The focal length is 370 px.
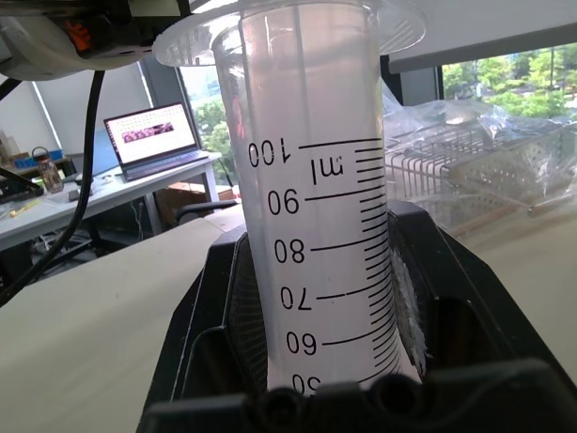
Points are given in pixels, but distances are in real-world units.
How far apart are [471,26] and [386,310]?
761 mm

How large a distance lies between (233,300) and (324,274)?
0.062ft

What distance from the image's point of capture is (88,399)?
24.5 centimetres

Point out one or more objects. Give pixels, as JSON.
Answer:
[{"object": "clear barrel", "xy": [333, 224]}]

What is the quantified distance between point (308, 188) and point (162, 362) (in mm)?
40

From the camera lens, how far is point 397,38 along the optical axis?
8.9 cm

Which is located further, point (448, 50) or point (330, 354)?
point (448, 50)

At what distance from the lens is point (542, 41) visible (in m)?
0.58

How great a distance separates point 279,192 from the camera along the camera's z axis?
2.88 inches

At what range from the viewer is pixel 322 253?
0.07 meters

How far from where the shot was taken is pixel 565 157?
350 mm

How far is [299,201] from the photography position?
7.2 centimetres

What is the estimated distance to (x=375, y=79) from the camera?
77 mm

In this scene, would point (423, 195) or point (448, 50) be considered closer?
point (423, 195)

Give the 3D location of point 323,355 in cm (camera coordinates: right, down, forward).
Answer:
(0.7, 2.9, 7.8)

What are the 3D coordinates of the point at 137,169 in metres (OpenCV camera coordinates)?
(-0.502, -0.156, 1.227)

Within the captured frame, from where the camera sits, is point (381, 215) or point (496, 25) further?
point (496, 25)

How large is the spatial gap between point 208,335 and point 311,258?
0.03 m
